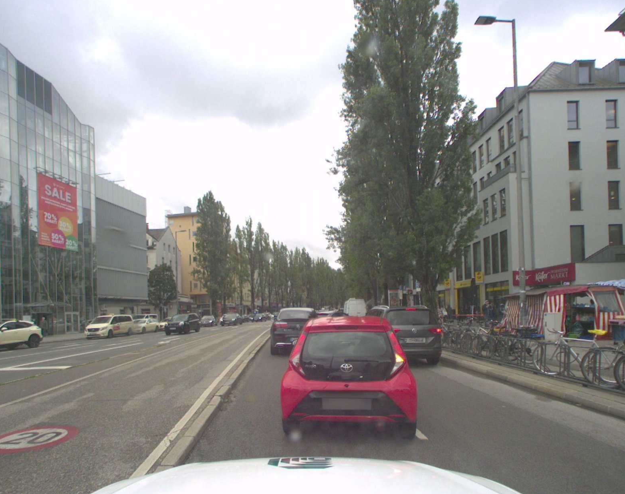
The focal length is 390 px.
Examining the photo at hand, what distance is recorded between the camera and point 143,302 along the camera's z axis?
68.3 metres

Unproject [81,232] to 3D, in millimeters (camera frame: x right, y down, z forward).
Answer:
(-25119, -1445, 41620)

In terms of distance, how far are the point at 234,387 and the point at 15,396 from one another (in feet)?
12.8

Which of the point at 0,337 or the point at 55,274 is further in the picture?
the point at 55,274

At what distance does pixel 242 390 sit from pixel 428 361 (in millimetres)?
5882

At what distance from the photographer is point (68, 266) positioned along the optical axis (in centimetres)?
3914

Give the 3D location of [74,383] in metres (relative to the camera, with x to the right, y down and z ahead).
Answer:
(-5.02, 2.80, 7.59)

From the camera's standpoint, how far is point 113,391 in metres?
6.68

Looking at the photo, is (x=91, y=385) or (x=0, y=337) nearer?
(x=91, y=385)

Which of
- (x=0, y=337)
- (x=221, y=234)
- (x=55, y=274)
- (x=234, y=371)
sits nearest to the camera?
(x=234, y=371)

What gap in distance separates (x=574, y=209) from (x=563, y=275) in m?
7.29

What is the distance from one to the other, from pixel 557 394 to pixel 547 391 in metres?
0.27

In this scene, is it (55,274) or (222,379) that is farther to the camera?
(55,274)

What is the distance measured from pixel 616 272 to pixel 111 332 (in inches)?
1491

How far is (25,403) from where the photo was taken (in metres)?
5.97

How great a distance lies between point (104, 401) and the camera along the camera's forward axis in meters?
5.90

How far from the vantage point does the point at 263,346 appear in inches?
622

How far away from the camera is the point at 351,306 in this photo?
1430 inches

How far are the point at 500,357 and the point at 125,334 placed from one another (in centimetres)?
3135

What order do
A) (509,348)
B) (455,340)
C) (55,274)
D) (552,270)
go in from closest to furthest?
(509,348)
(455,340)
(552,270)
(55,274)

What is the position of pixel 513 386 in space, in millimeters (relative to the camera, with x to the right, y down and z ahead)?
(3906, 2684, 7435)

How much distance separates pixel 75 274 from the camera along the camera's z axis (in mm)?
40344

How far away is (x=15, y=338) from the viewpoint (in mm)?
19984
